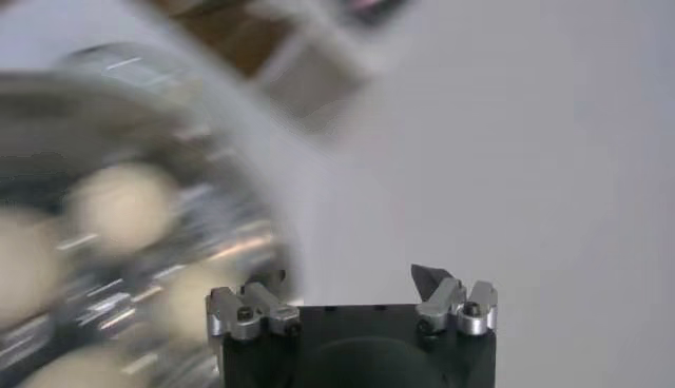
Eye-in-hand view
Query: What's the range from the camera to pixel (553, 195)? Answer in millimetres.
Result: ~413 mm
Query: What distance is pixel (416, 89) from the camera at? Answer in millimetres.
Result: ~644 mm
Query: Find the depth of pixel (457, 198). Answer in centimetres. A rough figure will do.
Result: ~52 cm
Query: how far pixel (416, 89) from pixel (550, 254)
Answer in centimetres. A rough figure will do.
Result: ~38 cm
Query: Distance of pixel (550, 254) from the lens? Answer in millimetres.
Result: ~390 mm
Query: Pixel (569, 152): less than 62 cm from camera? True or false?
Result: true
